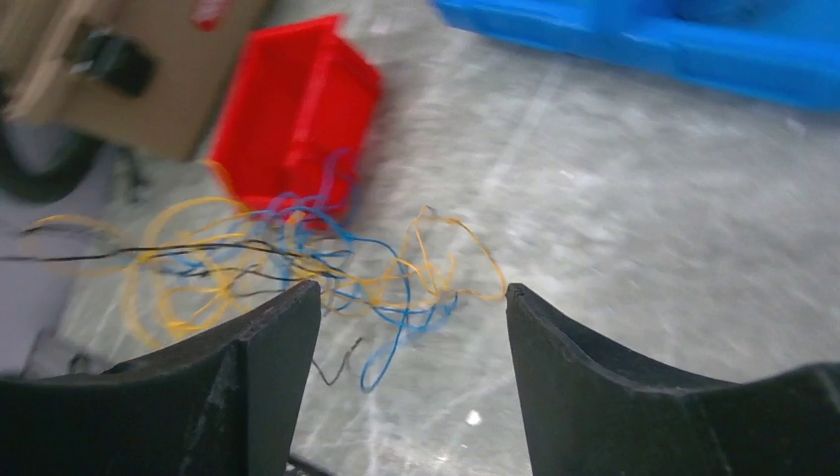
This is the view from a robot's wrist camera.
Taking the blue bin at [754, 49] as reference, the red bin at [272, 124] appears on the left side in the photo.
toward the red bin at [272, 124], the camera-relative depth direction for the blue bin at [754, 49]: farther
